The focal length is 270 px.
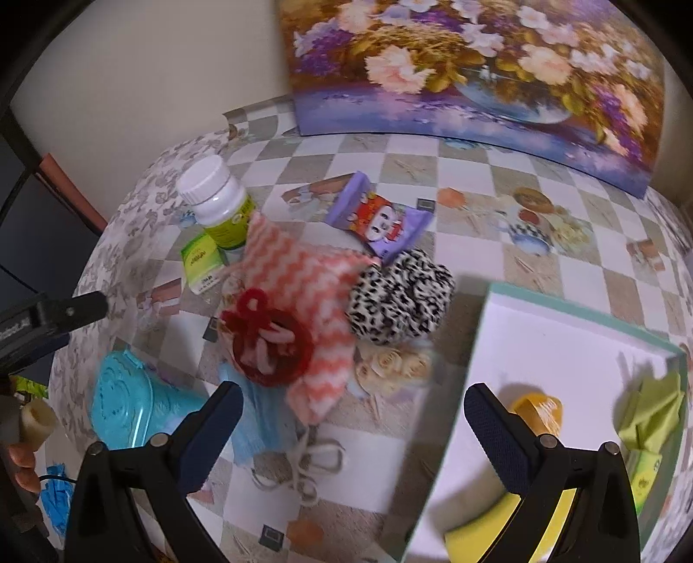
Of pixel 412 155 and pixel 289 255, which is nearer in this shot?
pixel 289 255

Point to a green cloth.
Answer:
(650, 416)

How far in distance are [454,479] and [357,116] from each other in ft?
1.38

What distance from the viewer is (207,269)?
23.9cm

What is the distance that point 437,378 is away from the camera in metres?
0.18

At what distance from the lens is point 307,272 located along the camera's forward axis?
0.19 m

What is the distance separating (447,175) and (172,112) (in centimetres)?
63.7

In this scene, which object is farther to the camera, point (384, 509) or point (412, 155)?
point (412, 155)

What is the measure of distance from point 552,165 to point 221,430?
1.433 feet

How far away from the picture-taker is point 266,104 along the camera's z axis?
34.5cm

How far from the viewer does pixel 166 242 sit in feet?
1.01

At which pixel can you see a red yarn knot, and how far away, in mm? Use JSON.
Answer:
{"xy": [260, 334], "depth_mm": 158}

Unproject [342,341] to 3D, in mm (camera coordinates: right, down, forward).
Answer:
(-6, 25, 183)

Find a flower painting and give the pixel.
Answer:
(477, 69)

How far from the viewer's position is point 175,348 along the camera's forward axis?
23.5 centimetres

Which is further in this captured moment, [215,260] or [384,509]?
[215,260]

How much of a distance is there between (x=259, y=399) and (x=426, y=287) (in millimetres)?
151

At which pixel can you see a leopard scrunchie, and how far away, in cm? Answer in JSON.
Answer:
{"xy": [401, 299], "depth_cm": 19.0}

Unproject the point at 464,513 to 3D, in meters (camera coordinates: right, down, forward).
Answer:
(0.083, 0.152, 0.136)

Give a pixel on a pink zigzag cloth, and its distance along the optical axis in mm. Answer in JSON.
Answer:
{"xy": [299, 282], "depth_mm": 191}

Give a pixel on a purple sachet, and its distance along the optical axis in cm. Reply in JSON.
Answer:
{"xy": [381, 221], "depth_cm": 20.9}

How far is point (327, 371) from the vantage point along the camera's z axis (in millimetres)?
176

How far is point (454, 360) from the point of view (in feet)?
0.62
